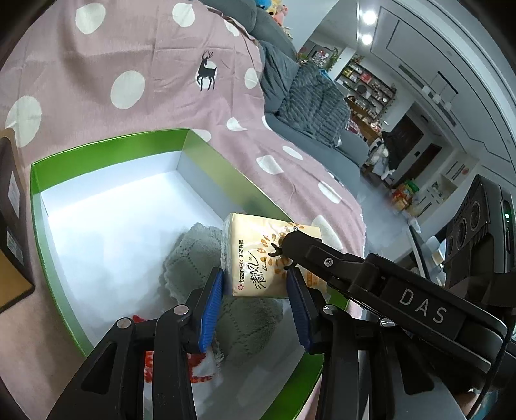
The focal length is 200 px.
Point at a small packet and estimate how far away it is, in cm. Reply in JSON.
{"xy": [253, 273], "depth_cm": 11.2}
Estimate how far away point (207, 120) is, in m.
0.413
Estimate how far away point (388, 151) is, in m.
2.352
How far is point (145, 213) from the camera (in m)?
0.200
